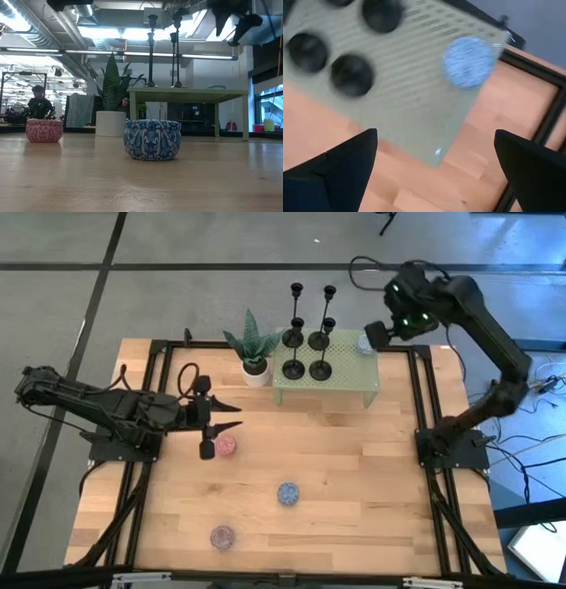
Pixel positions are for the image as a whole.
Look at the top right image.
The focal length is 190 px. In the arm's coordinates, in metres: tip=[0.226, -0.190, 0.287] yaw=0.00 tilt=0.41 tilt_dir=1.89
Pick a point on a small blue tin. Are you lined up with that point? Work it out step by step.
Small blue tin: pixel (469, 62)
Spot straight below the gripper: (443, 121)
Error right in the image ~ 0.032 m
Error up in the image ~ 0.074 m
Image right, in the arm's axes = (cos(yaw), sin(yaw)) = (cos(0.00), sin(0.00)) = (1.000, 0.000)
Image up, in the arm's axes = (-sin(yaw), cos(yaw)) = (0.000, 1.000)
Move = error right * image right + error up * image up = 0.032 * (1.000, 0.000) + 0.074 * (0.000, 1.000) = (0.032, 0.074) m
Target = tip + move = (0.226, -0.190) + (0.032, 0.074) = (0.258, -0.116) m
Distance to move = sqrt(0.032**2 + 0.074**2) = 0.081 m
Lined up (within 0.02 m)? 0.081 >= 0.02, so no
